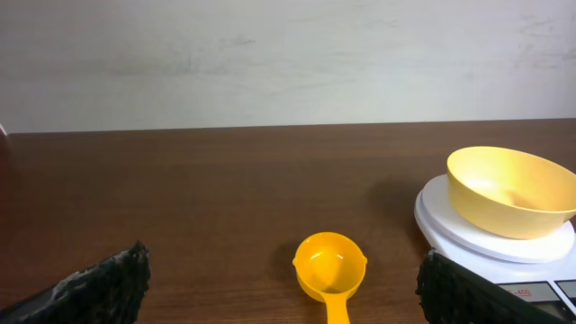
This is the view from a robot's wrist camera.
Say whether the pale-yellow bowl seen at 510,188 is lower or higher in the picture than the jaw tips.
higher
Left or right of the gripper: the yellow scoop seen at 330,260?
right
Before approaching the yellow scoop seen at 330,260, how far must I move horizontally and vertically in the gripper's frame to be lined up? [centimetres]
right: 4.2 cm, down: 14.3 cm
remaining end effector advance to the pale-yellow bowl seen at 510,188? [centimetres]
about 22.0 cm
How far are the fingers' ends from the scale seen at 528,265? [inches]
about 11.5 in
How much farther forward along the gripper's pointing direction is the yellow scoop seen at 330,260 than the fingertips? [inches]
about 5.8 in
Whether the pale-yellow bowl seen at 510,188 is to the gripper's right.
yes
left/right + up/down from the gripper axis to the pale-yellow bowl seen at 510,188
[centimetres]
right: 26.0 cm, down: 10.4 cm
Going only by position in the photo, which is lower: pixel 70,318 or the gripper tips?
pixel 70,318
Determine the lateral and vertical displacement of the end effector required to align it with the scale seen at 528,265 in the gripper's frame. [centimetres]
right: 22.5 cm, down: 13.3 cm
